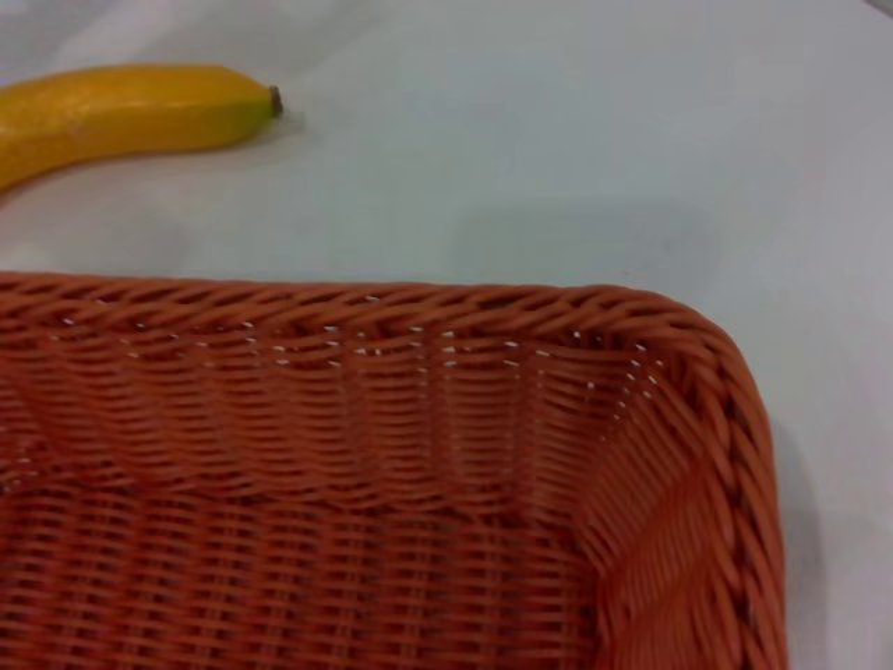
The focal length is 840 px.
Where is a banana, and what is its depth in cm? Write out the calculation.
Position in the image: (112, 112)
Endpoints: (124, 66), (141, 152)
Span in the image = sqrt((141 - 124)^2 + (152 - 66)^2) = 88 px
Real span ≈ 3.7 cm
Distance from the camera = focal length * real span / span in the image = 840 * 3.7 / 88 = 35.3 cm
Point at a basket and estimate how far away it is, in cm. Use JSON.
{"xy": [420, 299], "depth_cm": 22.8}
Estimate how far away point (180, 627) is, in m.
0.278
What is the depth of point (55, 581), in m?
0.288
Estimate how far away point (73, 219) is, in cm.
38.2
